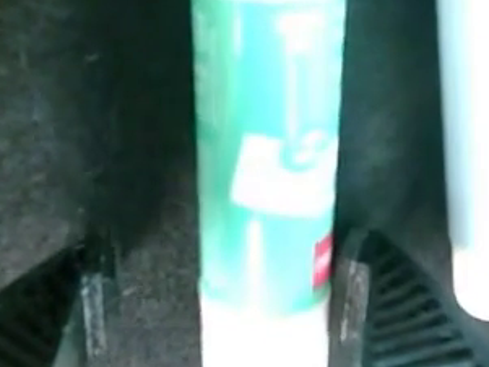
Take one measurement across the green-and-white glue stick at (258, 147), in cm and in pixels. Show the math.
Real size: about 2.1 cm
Edge pixels: (197, 147), (337, 147)
Apparent size = 337 - 197 = 140 px
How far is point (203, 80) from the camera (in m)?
0.11
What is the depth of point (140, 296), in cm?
13.4
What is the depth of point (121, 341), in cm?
13.9
